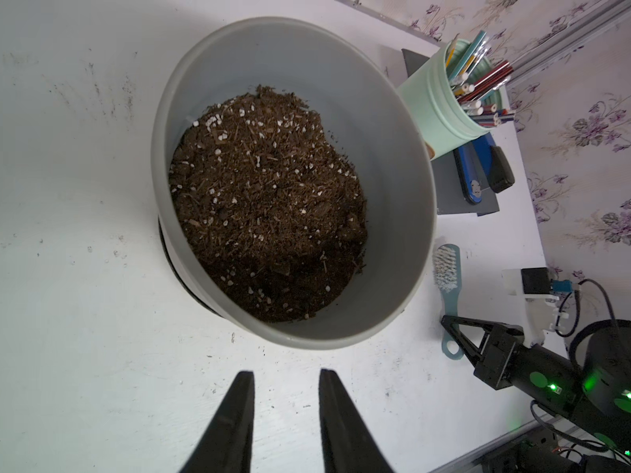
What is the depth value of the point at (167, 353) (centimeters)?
25.0

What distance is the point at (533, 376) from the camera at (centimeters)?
34.1

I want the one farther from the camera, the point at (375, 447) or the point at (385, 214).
point at (385, 214)

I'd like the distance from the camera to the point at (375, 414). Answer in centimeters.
35.9

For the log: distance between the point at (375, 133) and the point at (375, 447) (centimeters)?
22.5

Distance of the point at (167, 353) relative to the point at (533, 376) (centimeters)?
41.3

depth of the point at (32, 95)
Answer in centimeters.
22.7

